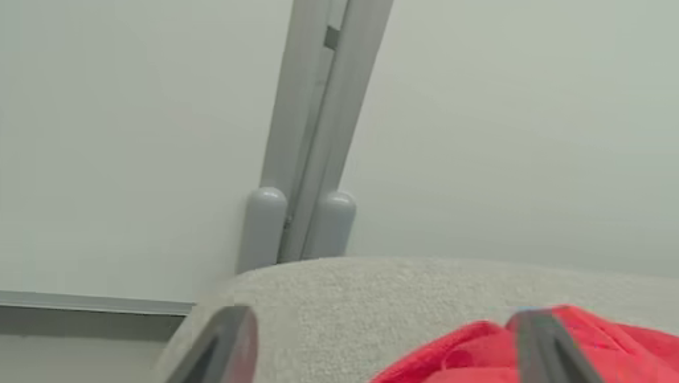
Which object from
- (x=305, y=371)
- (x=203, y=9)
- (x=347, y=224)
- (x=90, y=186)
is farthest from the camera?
(x=347, y=224)

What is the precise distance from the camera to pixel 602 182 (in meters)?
0.711

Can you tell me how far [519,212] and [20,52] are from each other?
0.507 metres

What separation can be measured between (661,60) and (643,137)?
0.277 feet

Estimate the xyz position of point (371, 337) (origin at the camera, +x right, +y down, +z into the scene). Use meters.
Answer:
(0.016, 0.074, 0.322)

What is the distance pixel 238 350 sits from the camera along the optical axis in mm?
96

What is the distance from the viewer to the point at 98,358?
69.9 cm

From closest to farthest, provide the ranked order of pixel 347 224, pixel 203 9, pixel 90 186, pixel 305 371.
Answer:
pixel 305 371, pixel 203 9, pixel 90 186, pixel 347 224

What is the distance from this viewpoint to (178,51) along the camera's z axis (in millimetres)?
562

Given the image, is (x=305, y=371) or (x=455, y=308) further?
(x=455, y=308)

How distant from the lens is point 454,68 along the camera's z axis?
615 millimetres

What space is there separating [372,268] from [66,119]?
0.334 meters

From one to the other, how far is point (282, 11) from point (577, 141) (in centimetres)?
33.3

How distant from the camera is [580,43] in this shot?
2.040 ft

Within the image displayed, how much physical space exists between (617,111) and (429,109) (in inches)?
7.90

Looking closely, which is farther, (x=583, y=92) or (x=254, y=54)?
(x=583, y=92)

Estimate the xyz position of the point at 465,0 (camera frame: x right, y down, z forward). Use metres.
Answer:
(0.110, -0.164, 0.584)

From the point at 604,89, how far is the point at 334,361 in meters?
0.472

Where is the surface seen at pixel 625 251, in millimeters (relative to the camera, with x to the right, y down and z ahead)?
(347, 73, 773)

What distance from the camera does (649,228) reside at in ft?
2.494

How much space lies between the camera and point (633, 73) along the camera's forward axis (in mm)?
647

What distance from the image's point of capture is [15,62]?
542 millimetres

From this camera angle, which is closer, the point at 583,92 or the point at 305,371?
the point at 305,371
